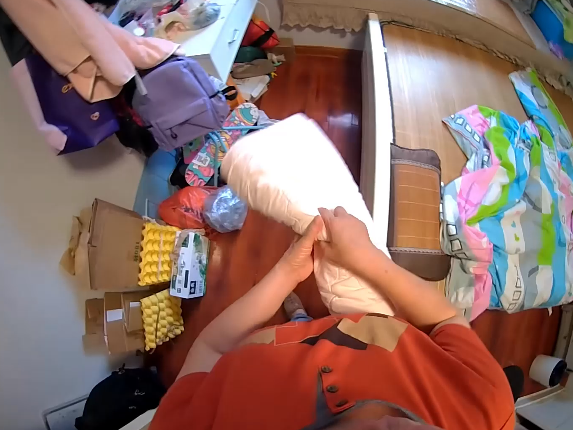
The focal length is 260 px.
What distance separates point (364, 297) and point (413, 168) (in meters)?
0.632

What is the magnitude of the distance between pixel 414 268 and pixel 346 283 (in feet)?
1.742

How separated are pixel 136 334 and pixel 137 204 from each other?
657 mm

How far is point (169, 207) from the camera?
1.297 metres

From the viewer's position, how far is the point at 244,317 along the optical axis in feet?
1.393

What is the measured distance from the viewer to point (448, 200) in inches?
33.32

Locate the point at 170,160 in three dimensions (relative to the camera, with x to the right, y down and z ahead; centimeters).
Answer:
(-66.9, -31.9, 137.2)

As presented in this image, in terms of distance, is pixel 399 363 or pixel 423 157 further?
pixel 423 157

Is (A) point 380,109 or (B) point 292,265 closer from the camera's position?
(B) point 292,265

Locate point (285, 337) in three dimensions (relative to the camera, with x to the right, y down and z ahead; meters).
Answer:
(-0.001, 0.168, 0.328)

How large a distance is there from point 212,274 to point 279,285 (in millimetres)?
1024

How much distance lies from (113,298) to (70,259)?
13.65 inches

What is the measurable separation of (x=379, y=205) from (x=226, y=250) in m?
0.837

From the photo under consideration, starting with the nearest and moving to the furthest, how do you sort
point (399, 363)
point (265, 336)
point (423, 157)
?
point (399, 363)
point (265, 336)
point (423, 157)

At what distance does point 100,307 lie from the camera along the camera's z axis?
0.868 metres

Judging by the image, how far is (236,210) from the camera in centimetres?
130.1

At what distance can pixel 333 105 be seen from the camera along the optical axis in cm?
147.2

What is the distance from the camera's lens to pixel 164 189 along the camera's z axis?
130.3 centimetres

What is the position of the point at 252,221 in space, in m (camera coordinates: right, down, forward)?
(-0.179, 0.035, 1.350)

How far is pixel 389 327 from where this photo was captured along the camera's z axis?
0.302 m

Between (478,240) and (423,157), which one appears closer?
(478,240)

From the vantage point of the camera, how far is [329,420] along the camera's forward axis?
18.0 cm

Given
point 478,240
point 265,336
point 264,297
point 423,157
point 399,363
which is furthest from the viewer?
point 423,157
